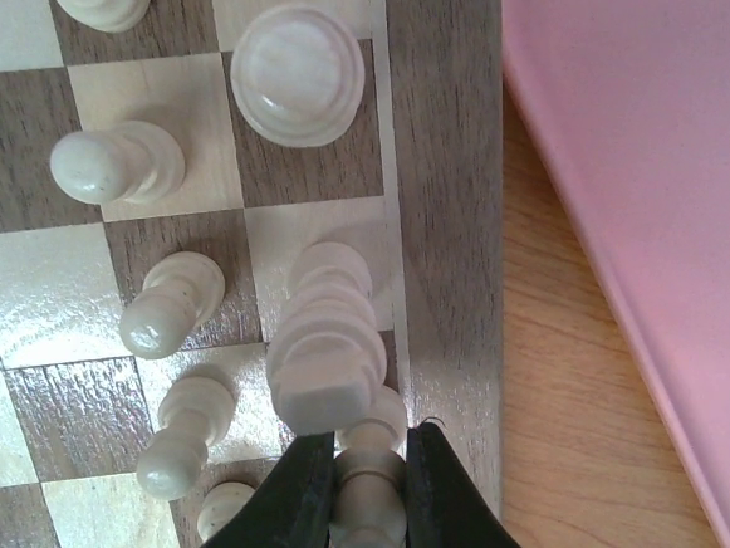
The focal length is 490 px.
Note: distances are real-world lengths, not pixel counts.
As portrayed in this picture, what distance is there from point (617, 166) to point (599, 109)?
0.050 ft

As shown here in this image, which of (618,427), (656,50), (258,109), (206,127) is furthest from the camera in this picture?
(618,427)

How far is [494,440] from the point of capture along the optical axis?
0.403 feet

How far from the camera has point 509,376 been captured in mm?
146

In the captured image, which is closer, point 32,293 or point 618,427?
point 32,293

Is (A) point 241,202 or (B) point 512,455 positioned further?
(B) point 512,455

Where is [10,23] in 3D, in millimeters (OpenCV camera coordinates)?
(-66, -47, 92)

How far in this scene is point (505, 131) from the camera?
0.412 ft

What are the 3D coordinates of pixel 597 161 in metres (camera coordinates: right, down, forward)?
(0.060, -0.029, 0.126)

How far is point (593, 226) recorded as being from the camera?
4.71 inches

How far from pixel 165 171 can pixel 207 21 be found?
0.098ft

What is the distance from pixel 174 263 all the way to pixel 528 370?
103mm

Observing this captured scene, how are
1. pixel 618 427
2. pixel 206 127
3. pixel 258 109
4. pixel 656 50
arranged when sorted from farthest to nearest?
pixel 618 427, pixel 656 50, pixel 206 127, pixel 258 109

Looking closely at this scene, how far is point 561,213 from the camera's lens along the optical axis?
0.133 metres

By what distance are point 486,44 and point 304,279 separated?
59 millimetres

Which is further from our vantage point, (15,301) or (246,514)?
(15,301)

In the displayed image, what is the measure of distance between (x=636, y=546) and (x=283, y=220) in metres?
0.163

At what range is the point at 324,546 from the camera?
69 millimetres

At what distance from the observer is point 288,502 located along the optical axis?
0.062m

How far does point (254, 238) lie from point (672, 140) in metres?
0.109

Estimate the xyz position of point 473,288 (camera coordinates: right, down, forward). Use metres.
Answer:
(0.025, 0.003, 0.112)

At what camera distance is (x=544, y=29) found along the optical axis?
0.386 feet

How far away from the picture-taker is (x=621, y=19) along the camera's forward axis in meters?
0.118
